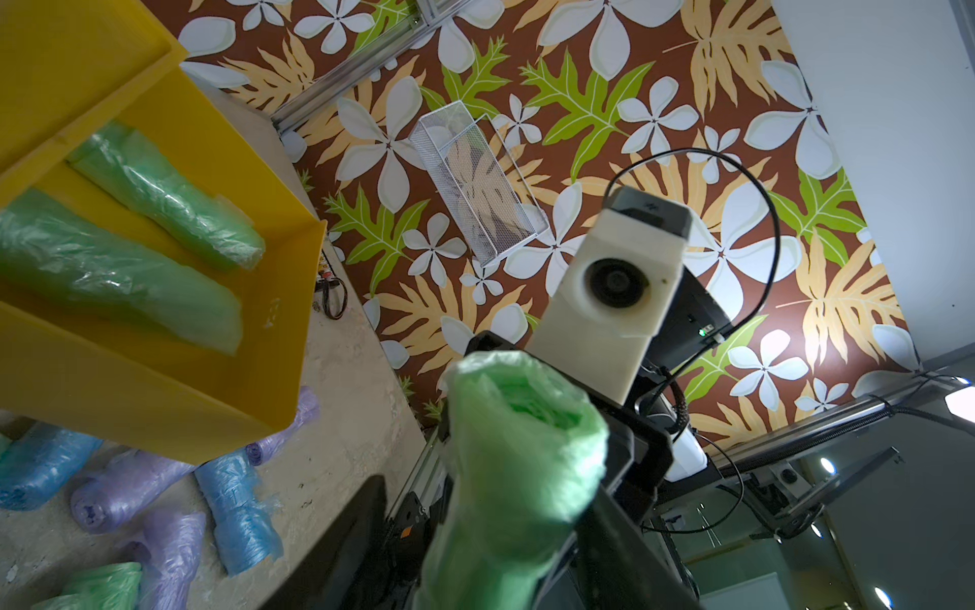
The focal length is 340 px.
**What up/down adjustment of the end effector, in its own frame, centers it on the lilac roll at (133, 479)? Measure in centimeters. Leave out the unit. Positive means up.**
-13.9

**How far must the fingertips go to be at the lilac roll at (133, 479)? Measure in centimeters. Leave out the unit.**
31.5

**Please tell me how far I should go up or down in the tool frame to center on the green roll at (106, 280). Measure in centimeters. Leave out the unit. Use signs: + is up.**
2.3

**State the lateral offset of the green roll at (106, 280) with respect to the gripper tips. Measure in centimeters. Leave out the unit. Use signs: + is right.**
-17.7

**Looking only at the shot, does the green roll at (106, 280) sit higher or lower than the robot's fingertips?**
higher

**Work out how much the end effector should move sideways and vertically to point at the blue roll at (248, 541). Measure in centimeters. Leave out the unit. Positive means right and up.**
-21.4, -23.5

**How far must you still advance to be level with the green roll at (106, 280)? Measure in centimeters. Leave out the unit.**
8.4

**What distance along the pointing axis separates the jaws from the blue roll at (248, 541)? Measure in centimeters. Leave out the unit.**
12.2

